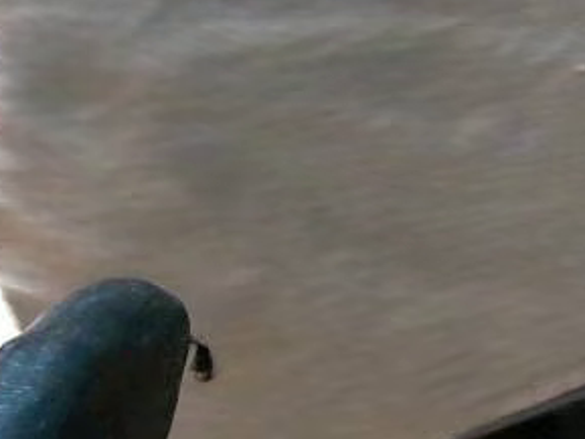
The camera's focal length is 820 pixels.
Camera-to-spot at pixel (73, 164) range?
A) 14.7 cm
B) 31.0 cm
B) 31.0 cm
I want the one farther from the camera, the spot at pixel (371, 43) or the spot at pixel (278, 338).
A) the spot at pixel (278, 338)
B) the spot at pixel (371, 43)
A) the spot at pixel (278, 338)
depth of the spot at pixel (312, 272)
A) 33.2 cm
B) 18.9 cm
A) 33.2 cm
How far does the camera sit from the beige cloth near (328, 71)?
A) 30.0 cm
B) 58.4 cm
A) 30.0 cm
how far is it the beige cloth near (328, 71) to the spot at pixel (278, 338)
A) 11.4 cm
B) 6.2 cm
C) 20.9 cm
A) 11.4 cm
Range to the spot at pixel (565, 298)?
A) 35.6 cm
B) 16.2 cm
A) 35.6 cm
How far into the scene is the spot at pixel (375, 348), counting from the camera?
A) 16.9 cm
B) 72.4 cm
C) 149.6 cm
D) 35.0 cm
D) 35.0 cm
